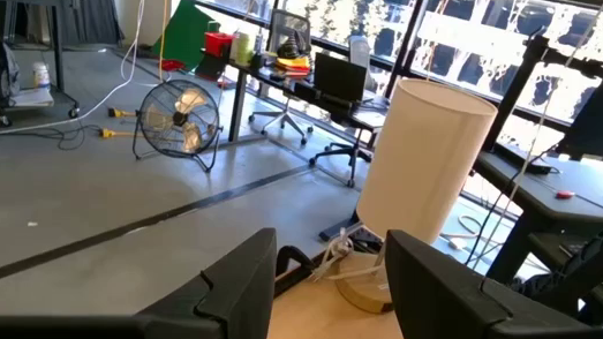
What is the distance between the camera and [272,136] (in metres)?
3.64

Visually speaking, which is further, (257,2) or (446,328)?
(257,2)

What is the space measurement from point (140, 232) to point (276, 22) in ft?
6.74

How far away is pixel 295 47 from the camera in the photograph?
2830 mm

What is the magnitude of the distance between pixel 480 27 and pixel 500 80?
46.2 cm

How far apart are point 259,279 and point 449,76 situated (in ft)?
11.62

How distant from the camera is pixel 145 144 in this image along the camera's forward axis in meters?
2.85

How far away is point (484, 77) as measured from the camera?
3126 millimetres

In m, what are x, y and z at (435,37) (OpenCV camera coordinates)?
(1.157, -1.142, 3.269)

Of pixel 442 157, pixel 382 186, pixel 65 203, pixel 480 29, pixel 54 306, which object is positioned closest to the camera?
pixel 442 157

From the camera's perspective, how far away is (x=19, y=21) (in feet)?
12.11

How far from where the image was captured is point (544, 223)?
994 millimetres

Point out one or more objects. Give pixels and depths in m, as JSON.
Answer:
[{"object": "tall white round lamp shade", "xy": [424, 159], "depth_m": 0.563}]

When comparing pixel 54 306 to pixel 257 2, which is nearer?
pixel 54 306

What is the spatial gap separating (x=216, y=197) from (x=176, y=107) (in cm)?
74.2

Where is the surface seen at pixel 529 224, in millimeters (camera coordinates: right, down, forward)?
(630, 151, 1029)

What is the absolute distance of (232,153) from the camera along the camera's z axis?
10.272ft

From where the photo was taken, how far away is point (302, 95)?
2283mm
